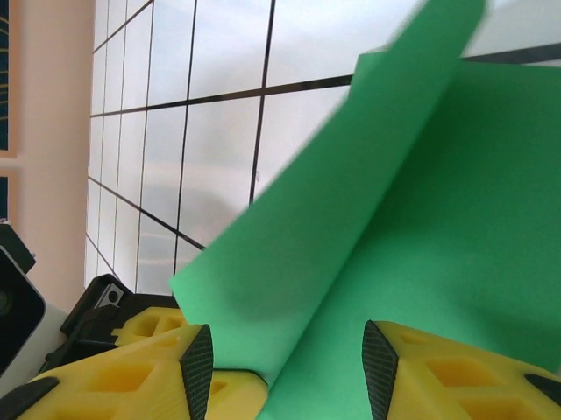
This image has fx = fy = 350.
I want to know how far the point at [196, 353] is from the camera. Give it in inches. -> ~3.3 inches
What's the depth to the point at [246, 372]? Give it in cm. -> ~12.9 centimetres
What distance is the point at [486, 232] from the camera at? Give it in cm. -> ~9.6 centimetres
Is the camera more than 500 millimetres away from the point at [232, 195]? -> no
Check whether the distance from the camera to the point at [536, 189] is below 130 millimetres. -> yes
